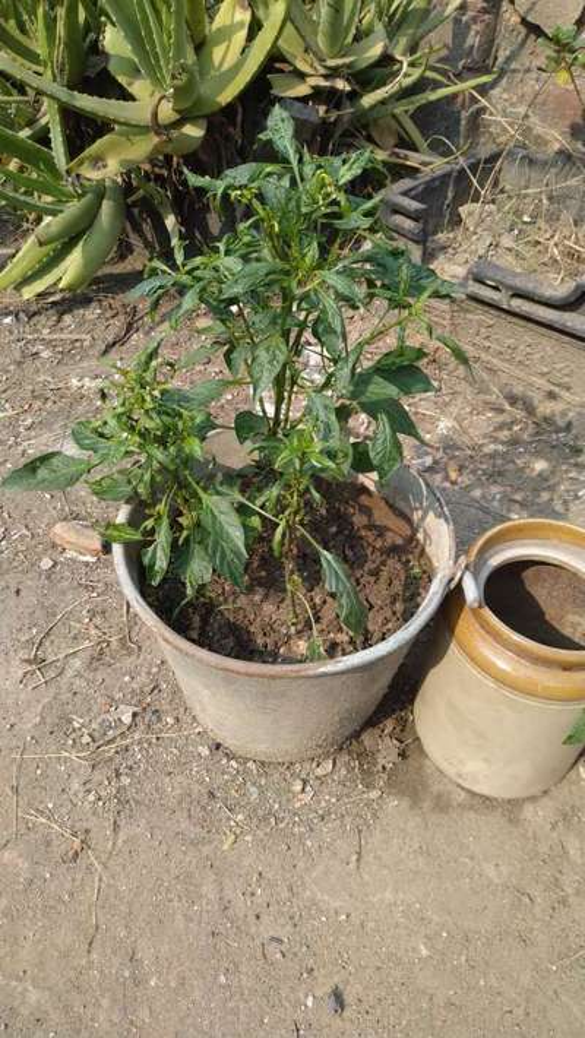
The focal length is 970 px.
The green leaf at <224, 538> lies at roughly 81.7 centimeters from the camera.
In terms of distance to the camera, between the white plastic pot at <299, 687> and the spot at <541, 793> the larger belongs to the spot at <541, 793>.
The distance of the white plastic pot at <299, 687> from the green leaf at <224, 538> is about 17.0 centimeters.
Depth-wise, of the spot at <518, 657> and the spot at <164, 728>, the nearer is the spot at <518, 657>.
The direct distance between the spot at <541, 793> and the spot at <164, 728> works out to 42.6 centimeters.
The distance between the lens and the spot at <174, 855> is 101.4 centimeters.
